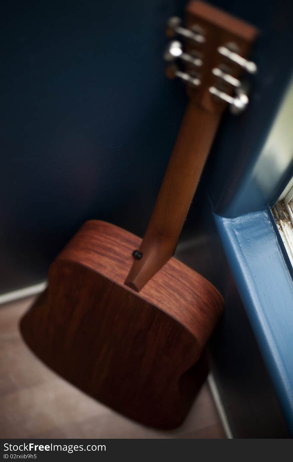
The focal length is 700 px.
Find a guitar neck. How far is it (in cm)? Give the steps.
Pixel: (175, 193)
Opposite edges: (139, 290), (205, 110)
Size in the image = sqrt((205 - 139)^2 + (290 - 110)^2) = 192 px
Physical size: about 25.8 cm
Distance = focal length * physical size / size in the image = 700 * 25.8 / 192 = 94.1 cm
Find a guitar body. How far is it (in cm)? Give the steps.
Pixel: (124, 327)
Opposite edges: (55, 261), (194, 394)
Size in the image = sqrt((194 - 55)^2 + (394 - 261)^2) = 192 px
Physical size: about 30.1 cm
Distance = focal length * physical size / size in the image = 700 * 30.1 / 192 = 109.7 cm
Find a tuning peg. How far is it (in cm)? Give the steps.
Pixel: (183, 31)
Opposite edges: (168, 21), (204, 42)
Size in the image = sqrt((204 - 168)^2 + (42 - 21)^2) = 42 px
Physical size: about 4.6 cm
Distance = focal length * physical size / size in the image = 700 * 4.6 / 42 = 76.7 cm
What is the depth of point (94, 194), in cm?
114.4
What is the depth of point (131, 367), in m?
1.141
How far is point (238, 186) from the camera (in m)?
0.968
